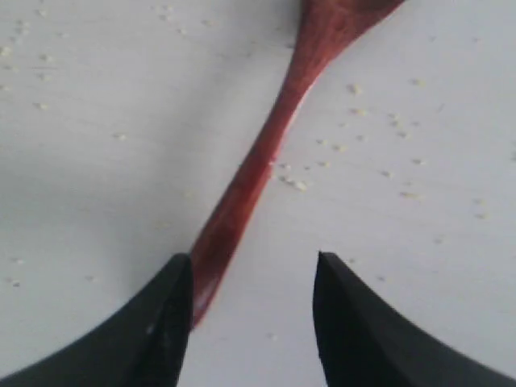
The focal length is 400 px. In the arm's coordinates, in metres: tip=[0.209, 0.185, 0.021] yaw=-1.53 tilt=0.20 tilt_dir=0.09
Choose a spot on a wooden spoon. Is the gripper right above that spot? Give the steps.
Wooden spoon: at (332, 23)
Spot straight below the gripper: (254, 248)
Gap right in the picture ≈ 0.025 m
Gap up in the picture ≈ 0.082 m
Picture right, in the arm's axes = (cos(yaw), sin(yaw)) = (cos(-1.53), sin(-1.53)) = (0.041, -0.999)
Picture up, in the arm's axes = (-sin(yaw), cos(yaw)) = (0.999, 0.041)
Move = gap right * picture right + gap up * picture up = 0.025 * (0.041, -0.999) + 0.082 * (0.999, 0.041) = (0.083, -0.022) m
New position = tip + move = (0.209, 0.185) + (0.083, -0.022) = (0.292, 0.163) m
Length of the move = sqrt(0.083^2 + (-0.022)^2) = 0.086 m
Lined up (within 0.02 m)? 0.086 >= 0.02, so no
